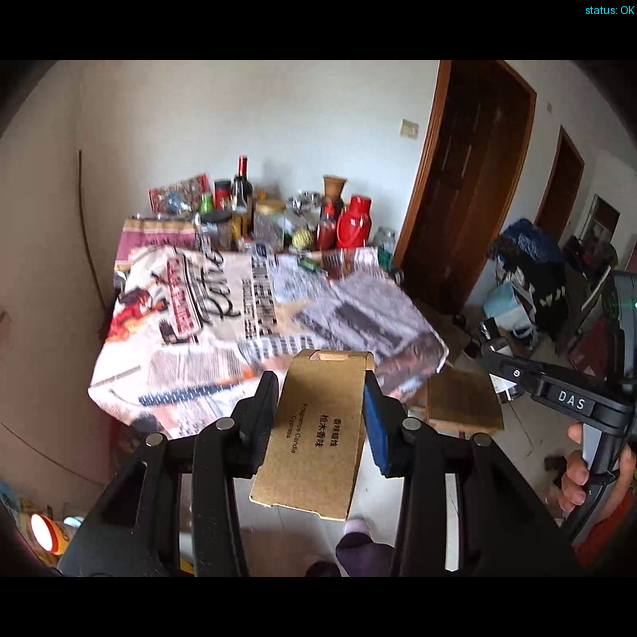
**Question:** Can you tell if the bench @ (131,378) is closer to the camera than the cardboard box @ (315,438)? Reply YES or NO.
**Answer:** NO

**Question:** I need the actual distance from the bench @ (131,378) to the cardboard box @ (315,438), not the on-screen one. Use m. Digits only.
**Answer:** 0.433

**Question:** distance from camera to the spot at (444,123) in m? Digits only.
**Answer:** 1.280

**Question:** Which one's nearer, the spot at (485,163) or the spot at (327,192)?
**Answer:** spot at (327,192)

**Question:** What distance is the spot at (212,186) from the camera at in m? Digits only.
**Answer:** 0.779

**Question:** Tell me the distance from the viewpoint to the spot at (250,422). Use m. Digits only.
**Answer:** 0.077

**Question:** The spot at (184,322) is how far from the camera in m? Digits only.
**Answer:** 0.468

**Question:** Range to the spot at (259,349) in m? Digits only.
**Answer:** 0.447

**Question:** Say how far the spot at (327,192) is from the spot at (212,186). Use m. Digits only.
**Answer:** 0.450

